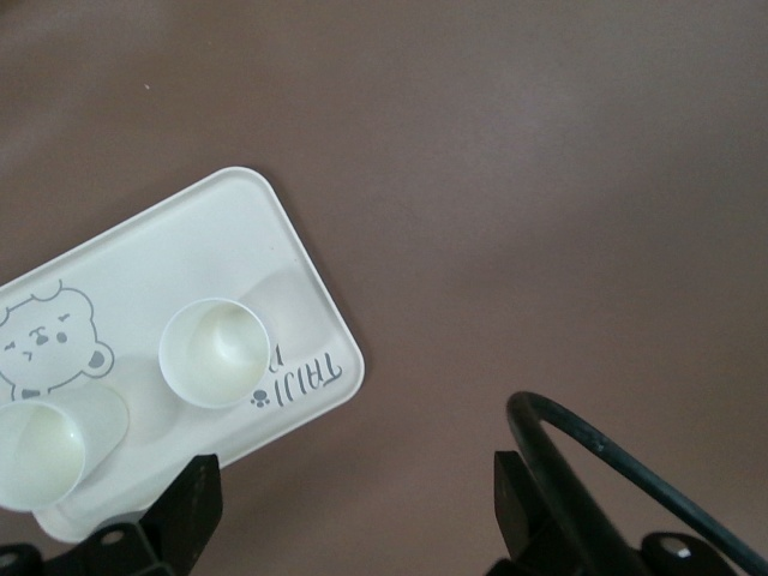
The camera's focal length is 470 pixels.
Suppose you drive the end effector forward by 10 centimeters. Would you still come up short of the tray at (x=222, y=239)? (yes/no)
yes
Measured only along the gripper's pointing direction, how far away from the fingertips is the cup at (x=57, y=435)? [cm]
~17.3 centimeters
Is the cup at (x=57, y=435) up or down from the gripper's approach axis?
down
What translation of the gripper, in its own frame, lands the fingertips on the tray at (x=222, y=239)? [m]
left: 0.127 meters; up: 0.075 meters; forward: 0.243 meters
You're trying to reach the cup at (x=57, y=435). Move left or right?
left
